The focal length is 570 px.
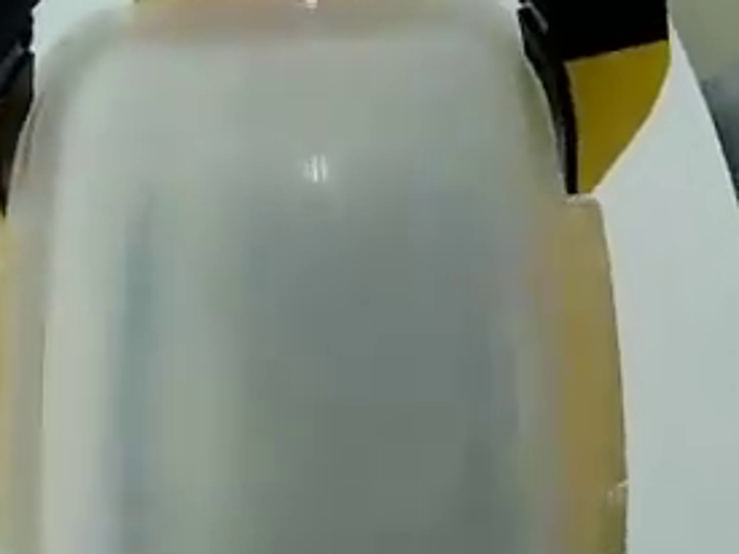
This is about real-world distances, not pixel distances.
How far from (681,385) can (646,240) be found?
49 millimetres

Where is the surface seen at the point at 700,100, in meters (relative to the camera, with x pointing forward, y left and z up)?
(0.199, -0.137, 0.077)

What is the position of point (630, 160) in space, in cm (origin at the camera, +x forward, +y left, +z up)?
(18.8, -9.4, 4.4)

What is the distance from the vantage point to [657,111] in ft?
0.641

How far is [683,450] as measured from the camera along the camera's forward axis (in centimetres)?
15.8

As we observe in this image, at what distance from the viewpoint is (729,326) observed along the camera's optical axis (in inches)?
6.74

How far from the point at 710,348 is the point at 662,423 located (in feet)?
0.110

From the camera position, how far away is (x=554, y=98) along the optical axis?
98mm

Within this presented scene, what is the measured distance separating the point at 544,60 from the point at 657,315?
11.2 cm

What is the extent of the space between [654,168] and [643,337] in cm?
6.4

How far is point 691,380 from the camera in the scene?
0.541 ft

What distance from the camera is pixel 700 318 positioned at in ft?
0.562

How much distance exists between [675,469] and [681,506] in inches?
0.50

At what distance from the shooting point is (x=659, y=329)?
0.169m

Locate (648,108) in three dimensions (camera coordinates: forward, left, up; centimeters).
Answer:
(9.6, -5.3, 3.3)

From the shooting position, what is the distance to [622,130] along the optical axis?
100 millimetres

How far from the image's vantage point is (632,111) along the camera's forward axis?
9.7cm

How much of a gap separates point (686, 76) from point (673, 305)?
0.104 metres
